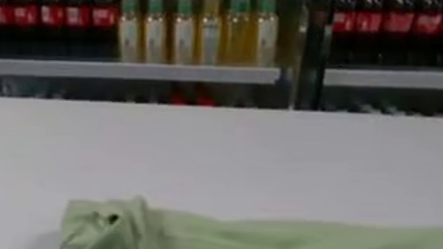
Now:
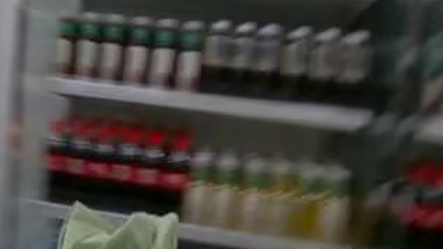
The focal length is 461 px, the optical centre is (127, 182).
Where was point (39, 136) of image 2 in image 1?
out of view
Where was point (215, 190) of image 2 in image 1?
[147, 23]
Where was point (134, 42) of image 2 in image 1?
out of view
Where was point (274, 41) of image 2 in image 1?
out of view
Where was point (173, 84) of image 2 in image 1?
out of view
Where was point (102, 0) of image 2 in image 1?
out of view
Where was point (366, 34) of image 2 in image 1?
out of view
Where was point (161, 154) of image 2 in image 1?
out of view
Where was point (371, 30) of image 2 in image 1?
out of view
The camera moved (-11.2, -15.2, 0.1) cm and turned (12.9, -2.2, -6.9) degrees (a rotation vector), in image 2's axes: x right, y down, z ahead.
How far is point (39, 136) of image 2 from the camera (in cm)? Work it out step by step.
Same point in image 1: out of view, so can't triangulate
Depth ≈ 139.5 cm
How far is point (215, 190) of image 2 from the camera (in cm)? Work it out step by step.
Same point in image 1: (147, 23)
Lens distortion: small
Without the rotation = (147, 23) rotated by (-12.9, 2.2, 6.9) degrees = (175, 136)
Parallax in y = 136 - 190 = -54 px
Pixels from centre = 136 - 182 = -46 px
Depth = (focal length · move down - pixels from centre · move ahead) / parallax = (461 · (-15.2) - (-46) · 0.1) / (-54) = (-7007.2 - (-4.6)) / (-54) = -7002.6 / (-54) = 129.7 cm
